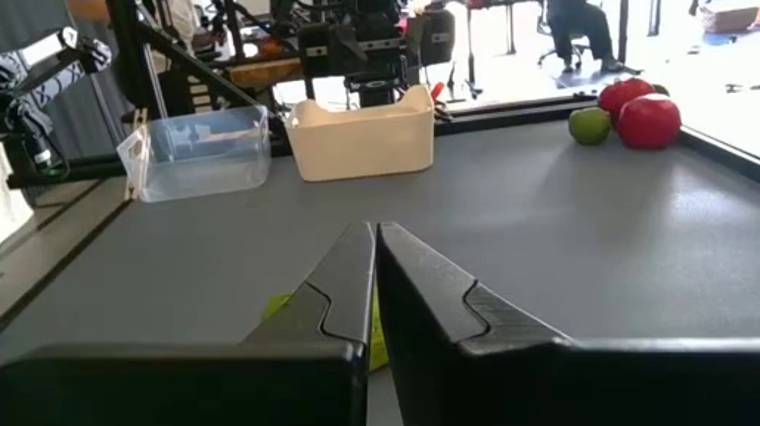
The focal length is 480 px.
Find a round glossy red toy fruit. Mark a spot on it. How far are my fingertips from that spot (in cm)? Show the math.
Where the fingertips would meet: at (389, 252), depth ≈ 10.9 cm
Round glossy red toy fruit: at (650, 120), depth ≈ 55.5 cm
Forward = object depth - fingertip depth = 55.5 - 10.9 = 44.6 cm
Right of the fingertips ≈ 35.0 cm
Down from the fingertips ≈ -7.8 cm
Total distance = √(forward² + right² + down²) = √(44.6² + 35.0² + (-7.8)²) = 57.2 cm
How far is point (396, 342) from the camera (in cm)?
8.7
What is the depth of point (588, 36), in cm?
310.3
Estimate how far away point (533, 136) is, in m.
0.67
